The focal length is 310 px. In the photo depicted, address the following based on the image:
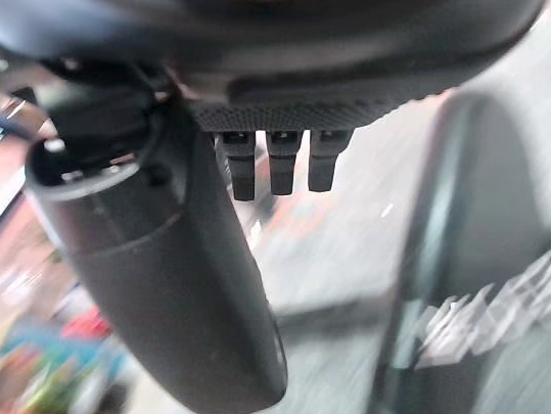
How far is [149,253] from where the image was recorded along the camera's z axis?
0.058 metres

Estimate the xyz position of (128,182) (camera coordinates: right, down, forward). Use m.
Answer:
(-0.025, -0.004, 0.052)

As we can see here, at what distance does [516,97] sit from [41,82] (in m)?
0.266

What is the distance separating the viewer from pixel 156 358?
7.7cm

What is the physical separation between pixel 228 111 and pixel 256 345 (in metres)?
0.065

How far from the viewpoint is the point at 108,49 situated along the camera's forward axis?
46mm

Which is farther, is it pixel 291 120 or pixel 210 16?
pixel 291 120

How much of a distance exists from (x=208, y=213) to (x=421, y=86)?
4.6cm

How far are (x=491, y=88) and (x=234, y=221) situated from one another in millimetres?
245

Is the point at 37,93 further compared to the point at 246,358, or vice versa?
the point at 246,358

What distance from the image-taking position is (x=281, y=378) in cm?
11.2

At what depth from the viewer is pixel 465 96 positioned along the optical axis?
247 mm

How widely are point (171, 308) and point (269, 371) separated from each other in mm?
50

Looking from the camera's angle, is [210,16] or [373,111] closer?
[210,16]

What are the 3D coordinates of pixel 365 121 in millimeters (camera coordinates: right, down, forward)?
(21, -21, 76)

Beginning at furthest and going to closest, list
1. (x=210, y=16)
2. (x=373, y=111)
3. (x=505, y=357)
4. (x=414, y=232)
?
1. (x=414, y=232)
2. (x=505, y=357)
3. (x=373, y=111)
4. (x=210, y=16)

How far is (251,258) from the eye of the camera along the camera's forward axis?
88mm

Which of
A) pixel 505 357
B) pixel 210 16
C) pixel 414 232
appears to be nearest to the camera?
pixel 210 16

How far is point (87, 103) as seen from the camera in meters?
0.051

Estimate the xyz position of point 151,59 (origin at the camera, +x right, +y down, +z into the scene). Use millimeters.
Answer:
(-20, -23, 48)

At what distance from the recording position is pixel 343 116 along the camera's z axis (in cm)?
7.1

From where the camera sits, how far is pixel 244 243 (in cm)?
8.3

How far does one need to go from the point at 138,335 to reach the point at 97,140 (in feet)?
0.150
